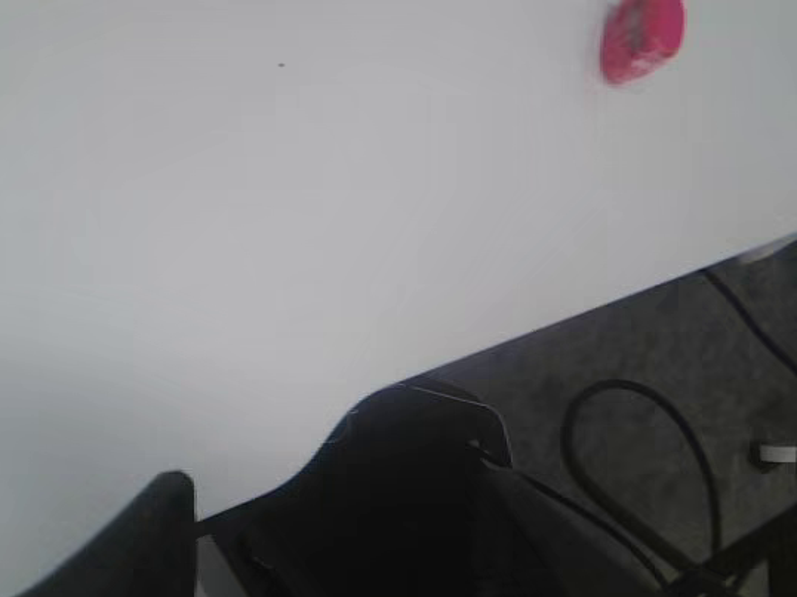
**For a student exercise: find the displacement, in the gripper frame, from the fingertips to the pink sharpener. [centimetres] Answer in JSON. Use signs: + is right and down and forward.**
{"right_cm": 13.9, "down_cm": -7.8, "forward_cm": 25.8}

